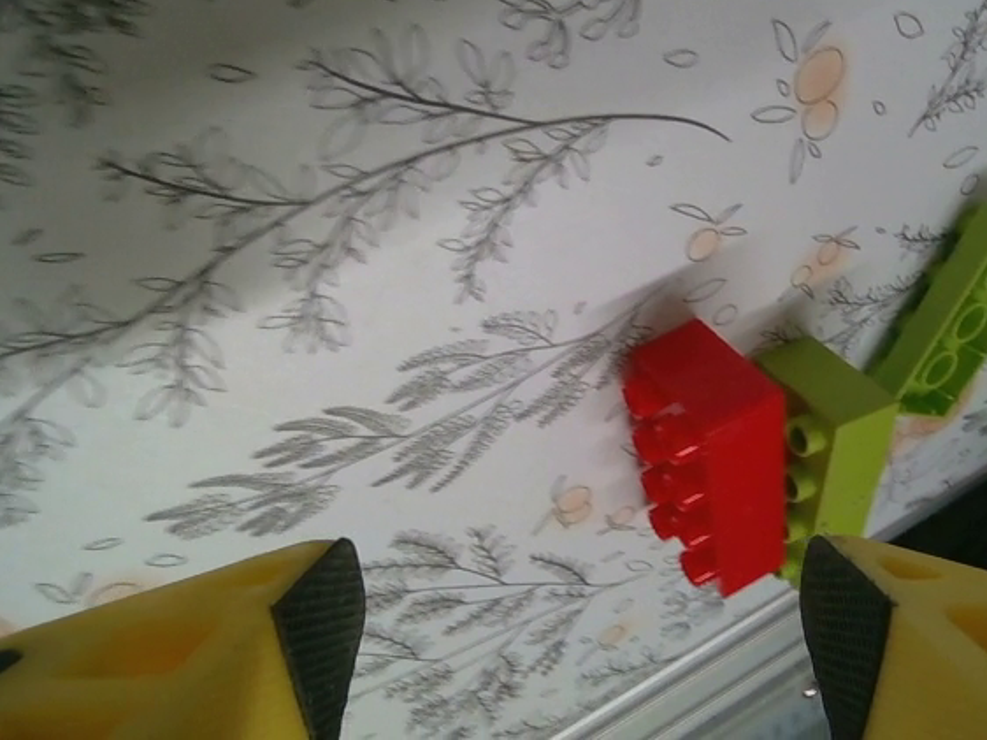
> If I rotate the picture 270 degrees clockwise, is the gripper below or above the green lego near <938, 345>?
Below.
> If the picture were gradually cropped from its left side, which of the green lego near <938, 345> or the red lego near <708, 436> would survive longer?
The green lego.
